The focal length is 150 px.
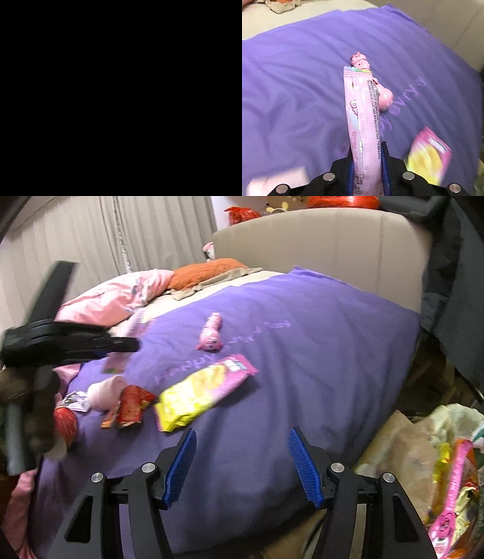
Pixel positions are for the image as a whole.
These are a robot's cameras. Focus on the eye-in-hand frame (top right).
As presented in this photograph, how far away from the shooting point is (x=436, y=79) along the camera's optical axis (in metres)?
0.37

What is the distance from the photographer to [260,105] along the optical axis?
0.20m

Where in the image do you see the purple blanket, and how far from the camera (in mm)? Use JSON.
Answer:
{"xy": [273, 92], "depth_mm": 216}

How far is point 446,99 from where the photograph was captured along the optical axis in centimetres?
32.5

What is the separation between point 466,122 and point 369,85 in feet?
0.99

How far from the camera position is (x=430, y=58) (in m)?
0.43

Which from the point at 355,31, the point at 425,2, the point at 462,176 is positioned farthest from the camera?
the point at 425,2

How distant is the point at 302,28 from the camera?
36.9 cm

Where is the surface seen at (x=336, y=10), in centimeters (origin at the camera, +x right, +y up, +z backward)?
(-10.0, 32.8, -49.7)

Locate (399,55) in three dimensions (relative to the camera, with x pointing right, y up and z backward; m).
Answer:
(0.095, 0.113, -0.386)

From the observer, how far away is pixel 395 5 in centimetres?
68.2

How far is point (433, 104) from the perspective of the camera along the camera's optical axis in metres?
0.30

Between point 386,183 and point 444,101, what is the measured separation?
0.991 ft

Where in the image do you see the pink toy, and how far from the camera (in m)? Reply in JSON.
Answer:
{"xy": [384, 96], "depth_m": 0.238}

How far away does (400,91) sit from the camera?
295 mm

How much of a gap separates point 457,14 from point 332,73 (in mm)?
646

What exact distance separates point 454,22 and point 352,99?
2.340 ft

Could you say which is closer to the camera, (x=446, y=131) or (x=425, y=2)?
(x=446, y=131)

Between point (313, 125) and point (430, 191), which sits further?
point (313, 125)

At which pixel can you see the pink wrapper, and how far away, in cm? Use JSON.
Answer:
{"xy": [364, 131], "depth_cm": 10.2}
